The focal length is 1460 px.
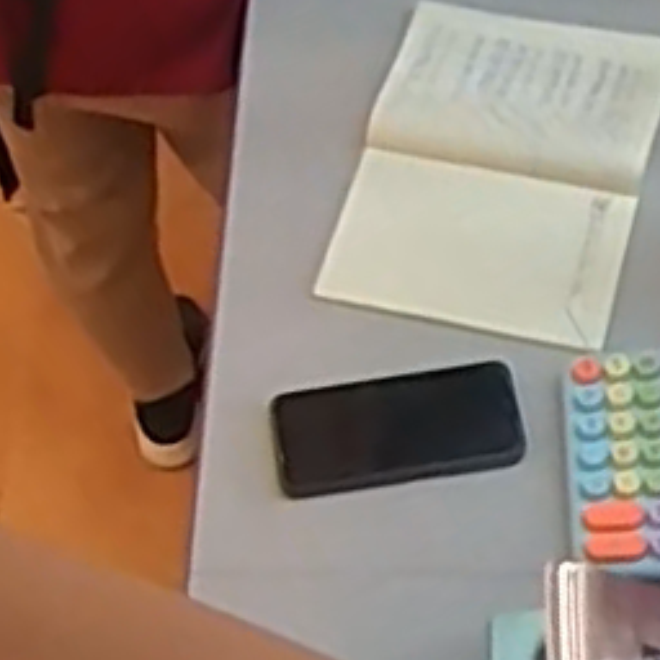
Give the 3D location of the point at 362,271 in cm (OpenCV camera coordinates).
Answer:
(2.3, -4.1, 104.0)

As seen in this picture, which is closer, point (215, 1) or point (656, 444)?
point (656, 444)

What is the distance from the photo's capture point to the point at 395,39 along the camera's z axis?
1.139m

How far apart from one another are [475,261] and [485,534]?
0.716 ft

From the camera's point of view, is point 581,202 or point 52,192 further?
point 52,192

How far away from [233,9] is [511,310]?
0.378m

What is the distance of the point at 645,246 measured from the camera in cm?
104.2

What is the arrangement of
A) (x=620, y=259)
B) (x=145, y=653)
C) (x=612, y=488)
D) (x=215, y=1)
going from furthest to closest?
(x=215, y=1) > (x=620, y=259) > (x=612, y=488) > (x=145, y=653)

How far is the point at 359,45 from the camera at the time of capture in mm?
1139

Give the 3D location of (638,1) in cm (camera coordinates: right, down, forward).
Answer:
(24.1, -25.6, 115.0)

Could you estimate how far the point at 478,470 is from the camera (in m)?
0.943

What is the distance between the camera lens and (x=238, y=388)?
3.259 feet

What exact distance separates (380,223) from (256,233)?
9.0 centimetres

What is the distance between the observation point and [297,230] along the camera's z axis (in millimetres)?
1064

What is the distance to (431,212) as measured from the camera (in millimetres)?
1065

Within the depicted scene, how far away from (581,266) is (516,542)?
0.741 feet

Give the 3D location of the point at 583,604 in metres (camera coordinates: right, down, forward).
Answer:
(0.148, 0.160, 0.838)

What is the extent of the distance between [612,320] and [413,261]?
0.146m

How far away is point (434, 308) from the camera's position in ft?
3.341

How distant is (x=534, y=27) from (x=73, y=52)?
1.251 ft

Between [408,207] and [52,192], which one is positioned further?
[52,192]

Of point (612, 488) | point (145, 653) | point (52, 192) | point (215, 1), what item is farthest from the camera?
point (52, 192)

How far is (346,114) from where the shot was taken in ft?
3.634
